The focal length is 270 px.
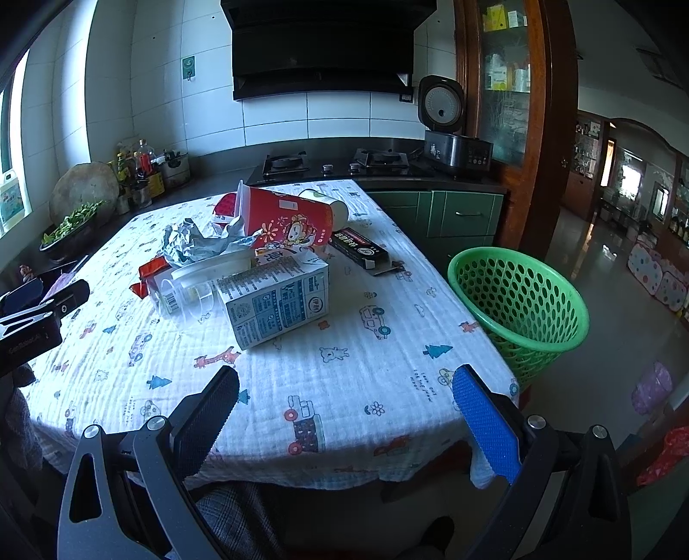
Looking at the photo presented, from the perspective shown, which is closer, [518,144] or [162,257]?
[162,257]

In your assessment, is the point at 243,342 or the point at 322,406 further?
the point at 243,342

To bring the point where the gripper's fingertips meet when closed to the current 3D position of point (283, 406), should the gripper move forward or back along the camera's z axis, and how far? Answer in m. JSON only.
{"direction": "forward", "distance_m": 0.074}

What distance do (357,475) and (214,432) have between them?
0.707 ft

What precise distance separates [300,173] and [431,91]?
2.481 feet

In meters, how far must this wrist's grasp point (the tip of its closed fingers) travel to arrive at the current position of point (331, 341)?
0.13

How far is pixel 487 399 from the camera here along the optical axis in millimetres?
80

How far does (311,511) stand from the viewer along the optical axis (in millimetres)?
649

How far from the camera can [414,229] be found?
101.4cm

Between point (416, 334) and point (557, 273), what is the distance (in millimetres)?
371

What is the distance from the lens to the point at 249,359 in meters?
0.24

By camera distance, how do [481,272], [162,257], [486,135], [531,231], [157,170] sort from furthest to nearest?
[486,135], [531,231], [157,170], [481,272], [162,257]

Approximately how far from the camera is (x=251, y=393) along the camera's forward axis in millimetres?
212

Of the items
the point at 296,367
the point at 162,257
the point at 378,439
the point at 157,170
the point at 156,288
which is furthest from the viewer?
the point at 157,170

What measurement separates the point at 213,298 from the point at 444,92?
133.3 centimetres

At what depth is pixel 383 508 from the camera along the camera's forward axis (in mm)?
657

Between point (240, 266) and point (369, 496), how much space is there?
86.1cm

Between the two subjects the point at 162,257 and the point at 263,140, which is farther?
the point at 263,140

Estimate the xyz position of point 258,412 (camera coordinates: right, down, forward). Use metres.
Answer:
(-0.071, 0.099, 0.198)

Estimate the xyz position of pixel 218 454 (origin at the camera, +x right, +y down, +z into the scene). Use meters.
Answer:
(-0.099, 0.128, 0.166)

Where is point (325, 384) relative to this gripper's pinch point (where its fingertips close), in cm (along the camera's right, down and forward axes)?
(-1.7, 4.3, 9.3)

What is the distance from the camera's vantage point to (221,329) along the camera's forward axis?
275 millimetres

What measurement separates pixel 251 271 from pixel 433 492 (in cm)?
92.7

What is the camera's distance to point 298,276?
0.797ft

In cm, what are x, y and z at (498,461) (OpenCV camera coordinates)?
(5.0, 5.4, 6.2)

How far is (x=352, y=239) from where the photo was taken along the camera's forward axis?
1.318 ft

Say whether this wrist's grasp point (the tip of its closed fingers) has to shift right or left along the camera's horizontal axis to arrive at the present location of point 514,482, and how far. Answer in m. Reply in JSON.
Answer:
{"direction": "right", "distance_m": 0.041}
